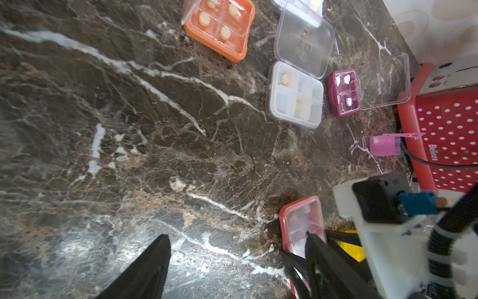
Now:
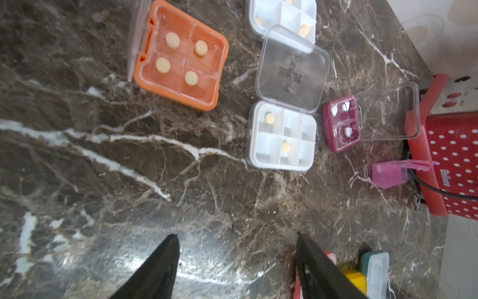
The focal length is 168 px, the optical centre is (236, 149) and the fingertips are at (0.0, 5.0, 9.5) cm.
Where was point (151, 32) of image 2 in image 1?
out of view
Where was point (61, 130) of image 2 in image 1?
[126, 61]
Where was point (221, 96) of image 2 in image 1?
[246, 54]
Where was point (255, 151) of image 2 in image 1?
[274, 103]
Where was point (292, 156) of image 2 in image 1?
[304, 114]
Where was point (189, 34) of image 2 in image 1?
out of view
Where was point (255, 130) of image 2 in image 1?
[275, 85]
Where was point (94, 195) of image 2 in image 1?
[148, 119]
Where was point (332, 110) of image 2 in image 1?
[336, 80]
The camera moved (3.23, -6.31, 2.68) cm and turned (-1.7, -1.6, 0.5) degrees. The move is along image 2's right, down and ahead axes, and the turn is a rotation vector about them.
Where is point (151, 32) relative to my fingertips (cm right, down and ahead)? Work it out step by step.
Match in image 1: out of view, so can't triangulate
Depth ≈ 13.0 cm
Right of the camera ≈ -6.6 cm
Down from the camera ≈ -8.5 cm
From the fingertips = (right, down, depth) − fingertips = (-6.6, -8.5, 13.0) − (0.0, 5.0, 9.5) = (-6.6, -13.5, 3.5) cm
If I closed now, would that point be between the fingertips? no
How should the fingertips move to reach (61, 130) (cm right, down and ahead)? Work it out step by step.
Match in image 1: (126, 61)
Lens distortion: small
Without the rotation = (126, 61) rotated by (1.7, 1.6, -0.5) degrees = (130, 57)
Disparity in y = 57 − 130 = -73 px
Pixels from centre = 57 − 149 = -92 px
Depth = (focal length × move down − pixels from centre × move ahead) ÷ disparity = (168 × (-6.31) − (-92) × 2.68) ÷ (-73) = (-1060.08 − (-246.56)) ÷ (-73) = -813.52 ÷ (-73) = 11.1 cm
Right of the camera = (x − centre x) × depth ÷ focal length = (61 − 236) × 11.1 ÷ 168 = -11.6 cm
Down from the camera = (y − centre y) × depth ÷ focal length = (130 − 149) × 11.1 ÷ 168 = -1.3 cm
From the fingertips = (right, down, depth) − fingertips = (-11.6, -1.3, 11.1) − (0.0, 5.0, 9.5) = (-11.6, -6.3, 1.6) cm
If I closed now, would that point be between the fingertips? no
